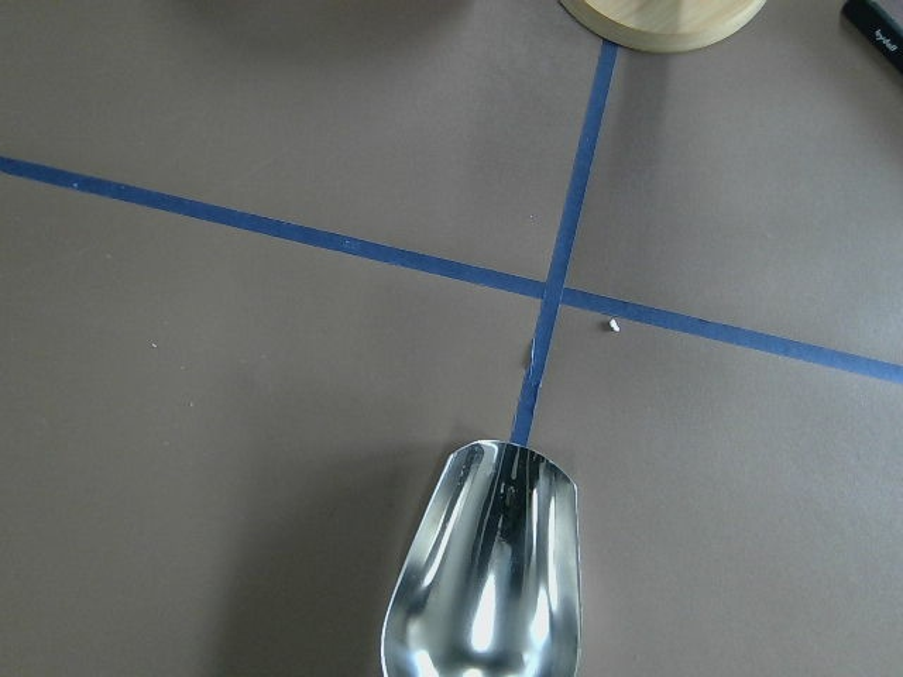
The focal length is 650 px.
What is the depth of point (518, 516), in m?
0.34
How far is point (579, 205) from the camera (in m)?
0.38
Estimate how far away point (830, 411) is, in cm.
37.0
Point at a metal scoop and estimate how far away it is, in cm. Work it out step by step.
Position in the image: (484, 605)
Endpoints: (407, 559), (577, 559)
Apparent span = 577 - 407 = 170 px
Real span ≈ 9.0 cm
Depth = focal length × real span / apparent span = 650 × 9.0 / 170 = 34.4 cm
